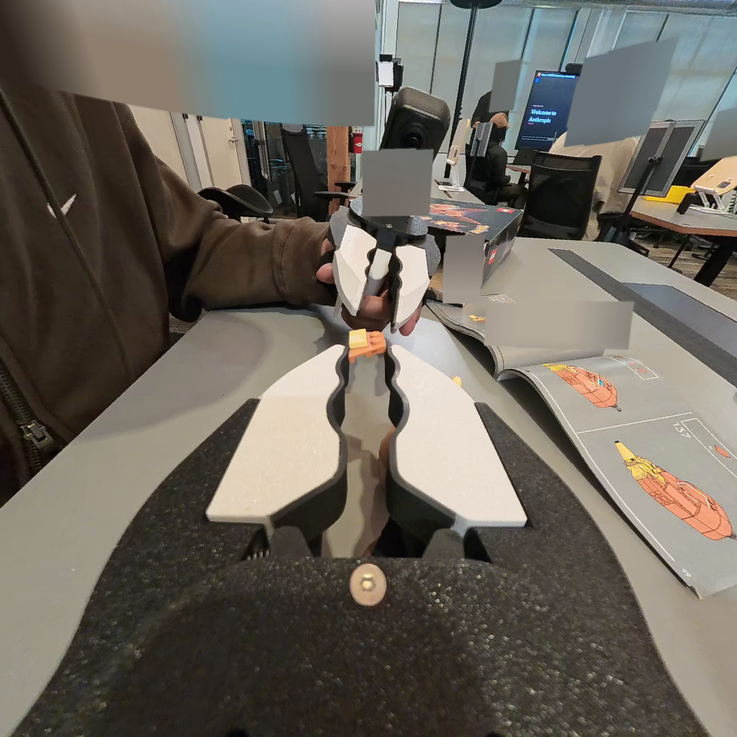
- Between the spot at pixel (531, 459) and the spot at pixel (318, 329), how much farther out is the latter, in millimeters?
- 284 millimeters more distance.
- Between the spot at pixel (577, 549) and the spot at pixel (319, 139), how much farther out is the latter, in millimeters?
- 3108 millimeters more distance.
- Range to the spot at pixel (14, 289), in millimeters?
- Around 193 millimeters.
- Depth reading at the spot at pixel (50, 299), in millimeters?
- The camera is 215 millimeters from the spot at pixel (50, 299).
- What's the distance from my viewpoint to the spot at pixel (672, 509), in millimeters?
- The camera is 194 millimeters from the spot at pixel (672, 509).
